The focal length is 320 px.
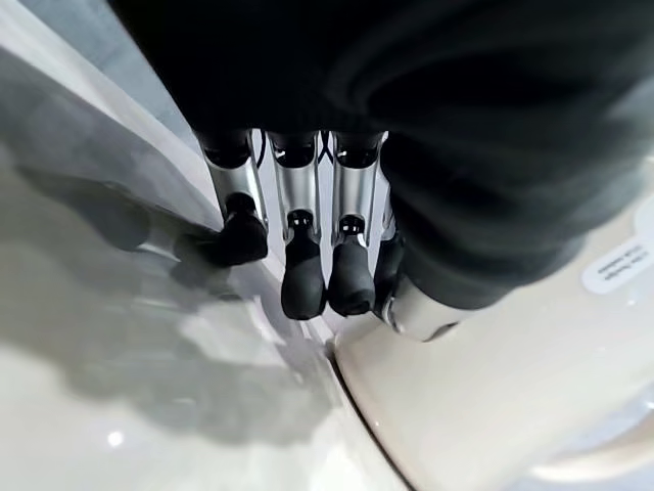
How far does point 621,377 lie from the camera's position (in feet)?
0.425

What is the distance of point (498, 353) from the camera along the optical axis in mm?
131

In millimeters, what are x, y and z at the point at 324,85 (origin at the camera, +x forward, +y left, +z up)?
(62, 2, 35)

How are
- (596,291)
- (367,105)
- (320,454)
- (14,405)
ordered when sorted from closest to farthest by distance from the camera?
(14,405), (367,105), (320,454), (596,291)

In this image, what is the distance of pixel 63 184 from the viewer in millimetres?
68

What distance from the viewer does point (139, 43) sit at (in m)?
0.061

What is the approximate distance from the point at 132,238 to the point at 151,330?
28 mm

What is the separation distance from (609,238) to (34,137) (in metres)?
0.177

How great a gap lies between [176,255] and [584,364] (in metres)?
0.157

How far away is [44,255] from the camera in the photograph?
5.2cm

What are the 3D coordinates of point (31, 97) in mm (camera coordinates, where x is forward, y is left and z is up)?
(80, 77, 42)

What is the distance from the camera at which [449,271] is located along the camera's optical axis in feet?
0.252

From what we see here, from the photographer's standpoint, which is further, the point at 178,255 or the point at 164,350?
the point at 178,255

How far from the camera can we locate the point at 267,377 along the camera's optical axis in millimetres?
92

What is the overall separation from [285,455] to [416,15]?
0.088 metres

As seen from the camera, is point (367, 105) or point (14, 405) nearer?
point (14, 405)

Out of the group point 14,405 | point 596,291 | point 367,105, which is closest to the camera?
point 14,405

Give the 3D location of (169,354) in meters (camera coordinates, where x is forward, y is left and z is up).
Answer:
(0.063, 0.032, -0.018)

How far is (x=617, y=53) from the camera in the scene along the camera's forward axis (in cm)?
3.7

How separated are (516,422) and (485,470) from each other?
0.079 ft

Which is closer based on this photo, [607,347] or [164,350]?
[164,350]

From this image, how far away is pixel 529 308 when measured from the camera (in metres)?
0.127

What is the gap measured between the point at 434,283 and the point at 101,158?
0.100 meters
